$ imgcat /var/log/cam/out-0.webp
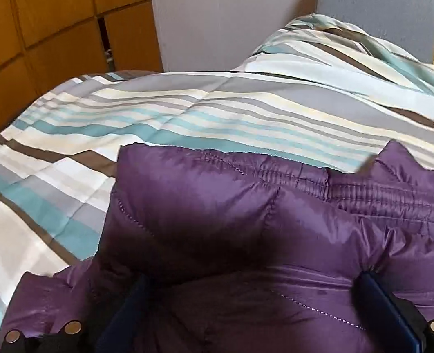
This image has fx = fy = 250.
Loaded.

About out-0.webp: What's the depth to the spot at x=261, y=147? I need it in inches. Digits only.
7.7
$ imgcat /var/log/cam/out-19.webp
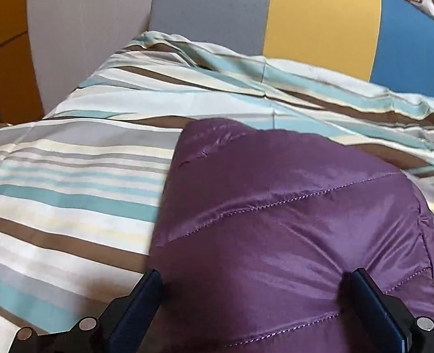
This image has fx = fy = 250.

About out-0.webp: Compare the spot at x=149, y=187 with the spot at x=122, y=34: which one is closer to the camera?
spot at x=149, y=187
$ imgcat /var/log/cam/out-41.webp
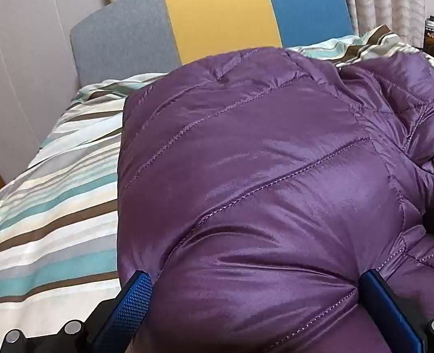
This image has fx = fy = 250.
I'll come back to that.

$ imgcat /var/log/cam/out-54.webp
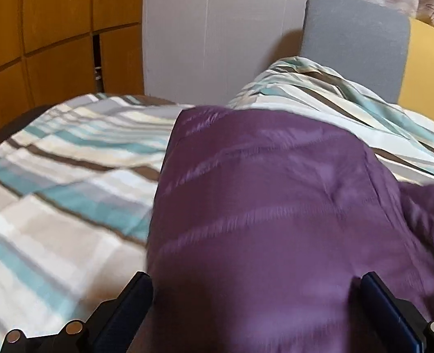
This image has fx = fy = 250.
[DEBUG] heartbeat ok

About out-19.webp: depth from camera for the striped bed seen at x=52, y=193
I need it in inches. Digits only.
9.2
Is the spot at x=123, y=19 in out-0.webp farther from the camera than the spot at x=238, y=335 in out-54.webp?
yes
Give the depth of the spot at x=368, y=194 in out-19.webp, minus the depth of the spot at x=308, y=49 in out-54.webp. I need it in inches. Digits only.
-24.2
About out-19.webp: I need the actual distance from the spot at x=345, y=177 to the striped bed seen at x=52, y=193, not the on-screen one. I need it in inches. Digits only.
10.7
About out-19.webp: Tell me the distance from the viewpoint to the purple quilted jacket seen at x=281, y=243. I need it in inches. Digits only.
4.0
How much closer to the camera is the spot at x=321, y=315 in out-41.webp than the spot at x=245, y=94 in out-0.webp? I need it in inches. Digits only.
7.1
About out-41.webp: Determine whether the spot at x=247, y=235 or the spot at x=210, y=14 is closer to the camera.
spot at x=247, y=235
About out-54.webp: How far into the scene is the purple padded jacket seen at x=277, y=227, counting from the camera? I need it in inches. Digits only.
4.8
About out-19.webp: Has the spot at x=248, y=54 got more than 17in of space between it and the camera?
yes
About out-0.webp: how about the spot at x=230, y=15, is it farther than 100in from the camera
no
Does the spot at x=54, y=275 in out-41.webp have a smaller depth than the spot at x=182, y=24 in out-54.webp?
yes
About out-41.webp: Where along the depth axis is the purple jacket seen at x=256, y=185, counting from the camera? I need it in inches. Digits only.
4.1
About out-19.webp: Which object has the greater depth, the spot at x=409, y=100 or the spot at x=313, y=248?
spot at x=409, y=100
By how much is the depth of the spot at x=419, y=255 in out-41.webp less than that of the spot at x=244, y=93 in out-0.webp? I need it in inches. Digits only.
6.5
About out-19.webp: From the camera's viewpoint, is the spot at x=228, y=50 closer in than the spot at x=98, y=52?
yes
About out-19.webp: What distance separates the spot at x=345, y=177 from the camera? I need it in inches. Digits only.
4.7
